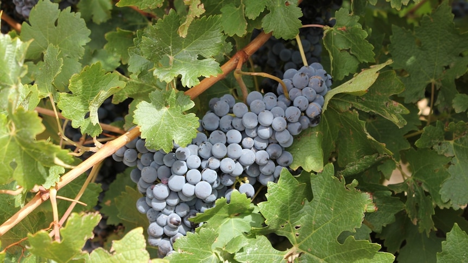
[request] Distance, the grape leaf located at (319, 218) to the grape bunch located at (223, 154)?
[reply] It comes to 9.5cm.
